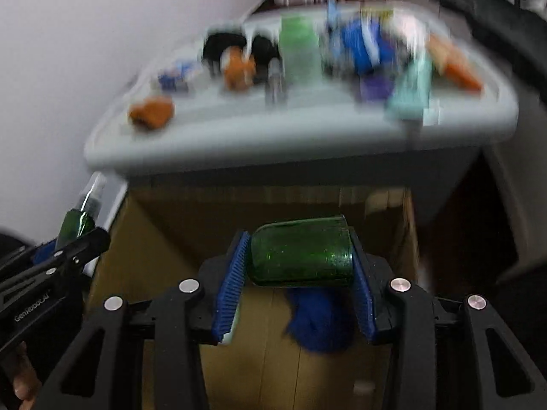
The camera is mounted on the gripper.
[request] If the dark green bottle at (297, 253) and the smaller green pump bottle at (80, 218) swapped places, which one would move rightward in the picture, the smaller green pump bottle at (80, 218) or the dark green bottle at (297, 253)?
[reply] the smaller green pump bottle
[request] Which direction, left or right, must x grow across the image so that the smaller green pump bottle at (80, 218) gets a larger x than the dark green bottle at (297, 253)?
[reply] left
